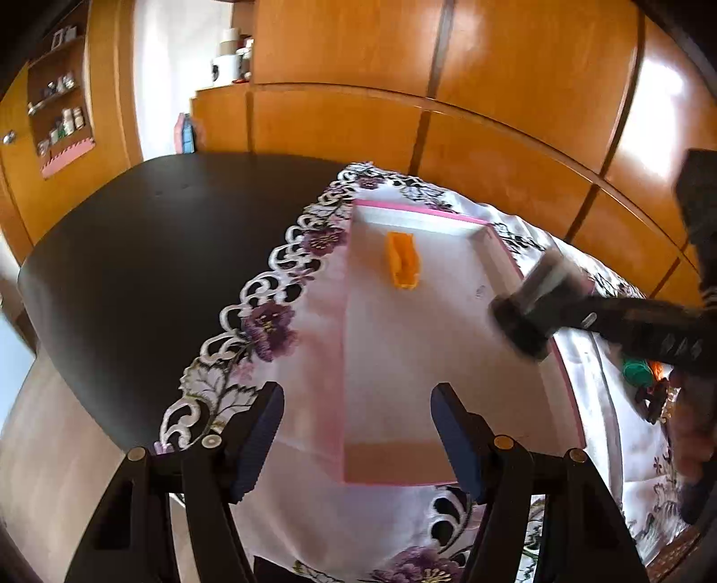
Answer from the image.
(1) The surface at x=184, y=366 or the surface at x=503, y=254, farther from camera?
Solution: I'd go with the surface at x=503, y=254.
(2) Please tell me the depth of the surface at x=363, y=175 as seen from the camera. Use inches.
Solution: The depth is 17.4 in.
(3) the depth at the surface at x=447, y=514, in inches?
Solution: Around 5.7 in.
